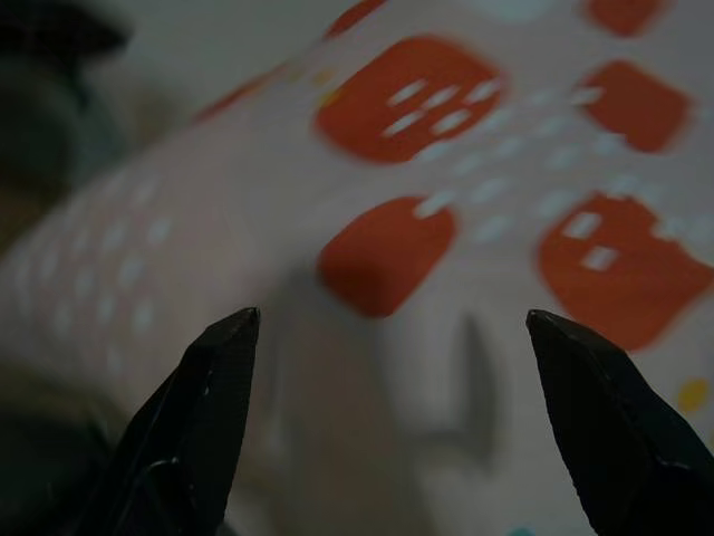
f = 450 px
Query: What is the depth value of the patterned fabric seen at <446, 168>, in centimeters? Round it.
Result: 20 cm
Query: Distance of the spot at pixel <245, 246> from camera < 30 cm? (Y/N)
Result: Y
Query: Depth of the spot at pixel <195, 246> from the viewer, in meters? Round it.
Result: 0.19 m
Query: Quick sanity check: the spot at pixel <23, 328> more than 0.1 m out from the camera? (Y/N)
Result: Y
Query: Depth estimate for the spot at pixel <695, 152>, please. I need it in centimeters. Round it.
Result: 21 cm
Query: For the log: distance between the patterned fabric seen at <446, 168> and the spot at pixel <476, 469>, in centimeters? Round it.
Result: 12 cm
